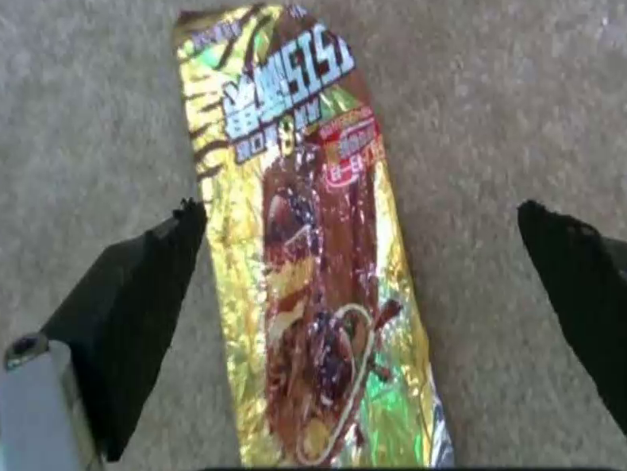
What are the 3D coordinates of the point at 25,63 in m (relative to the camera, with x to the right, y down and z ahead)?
(-0.128, -0.058, 0.176)

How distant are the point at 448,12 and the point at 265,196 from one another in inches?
3.74

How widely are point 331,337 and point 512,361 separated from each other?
69 millimetres

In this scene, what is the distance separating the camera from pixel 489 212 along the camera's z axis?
149mm

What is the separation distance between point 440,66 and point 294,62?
0.06m

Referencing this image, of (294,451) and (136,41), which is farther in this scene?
(136,41)

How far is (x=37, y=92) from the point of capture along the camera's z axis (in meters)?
0.17

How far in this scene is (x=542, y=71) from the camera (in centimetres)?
15.0

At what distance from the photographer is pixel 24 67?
176 millimetres

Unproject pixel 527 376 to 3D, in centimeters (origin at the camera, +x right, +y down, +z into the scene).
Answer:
(8.1, 4.0, 14.3)

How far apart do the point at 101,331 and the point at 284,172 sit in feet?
0.27

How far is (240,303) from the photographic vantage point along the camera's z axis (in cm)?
14.2

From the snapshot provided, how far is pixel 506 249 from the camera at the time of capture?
0.15 meters

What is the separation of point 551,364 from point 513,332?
1.6 centimetres

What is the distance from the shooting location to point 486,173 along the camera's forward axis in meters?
0.15

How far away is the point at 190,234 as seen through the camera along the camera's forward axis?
0.376 feet

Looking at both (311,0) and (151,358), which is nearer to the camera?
(151,358)

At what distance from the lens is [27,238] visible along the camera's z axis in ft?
0.56

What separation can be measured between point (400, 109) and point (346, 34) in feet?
0.11

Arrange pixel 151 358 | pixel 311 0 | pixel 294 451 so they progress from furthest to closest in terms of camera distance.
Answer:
pixel 311 0 > pixel 294 451 > pixel 151 358

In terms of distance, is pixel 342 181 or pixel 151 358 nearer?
pixel 151 358

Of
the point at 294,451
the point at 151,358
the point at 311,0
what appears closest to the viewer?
the point at 151,358

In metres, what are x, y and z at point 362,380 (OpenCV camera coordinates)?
(0.018, 0.039, 0.140)
